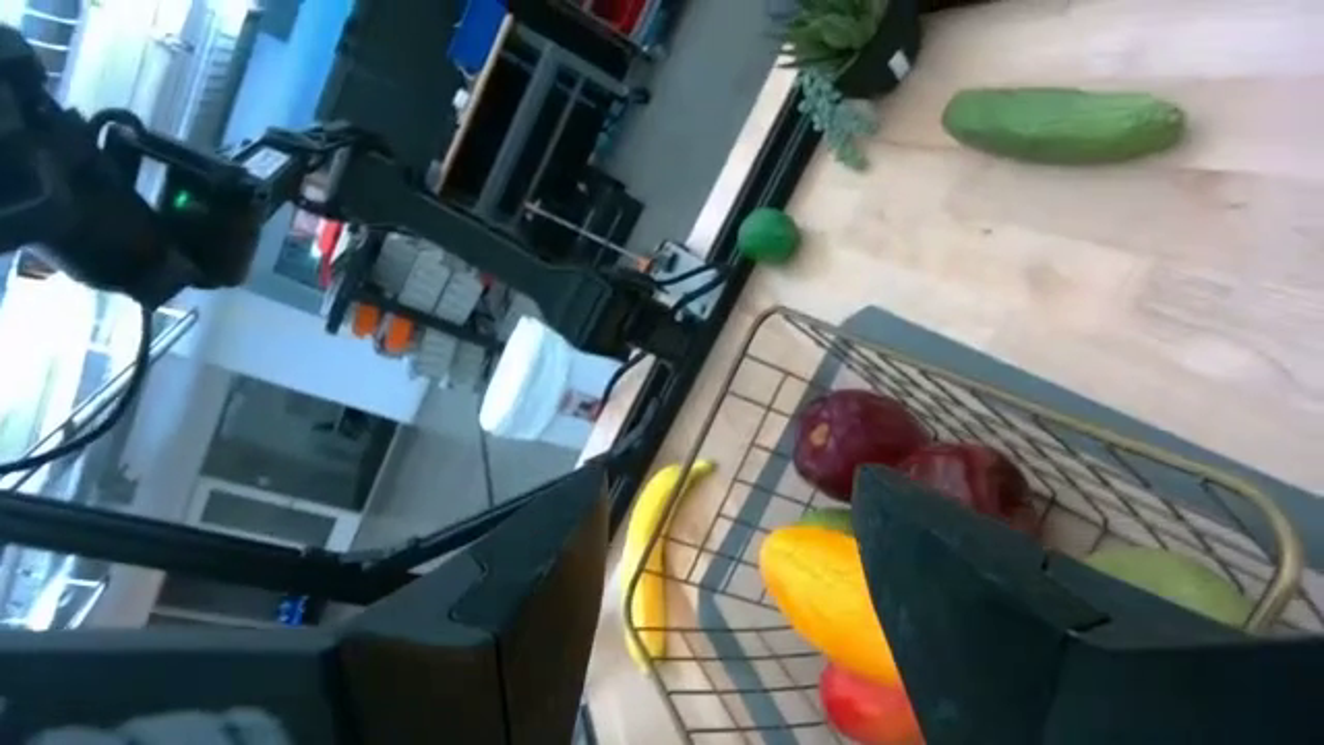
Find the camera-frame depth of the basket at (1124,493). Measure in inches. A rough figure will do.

around 12 inches

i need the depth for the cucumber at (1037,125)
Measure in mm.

around 386 millimeters

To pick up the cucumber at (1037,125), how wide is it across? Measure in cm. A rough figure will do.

around 4 centimeters

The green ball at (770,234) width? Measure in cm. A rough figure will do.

around 5 centimeters

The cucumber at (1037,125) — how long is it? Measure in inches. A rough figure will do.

around 6 inches

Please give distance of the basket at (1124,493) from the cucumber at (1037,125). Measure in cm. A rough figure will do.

around 21 centimeters

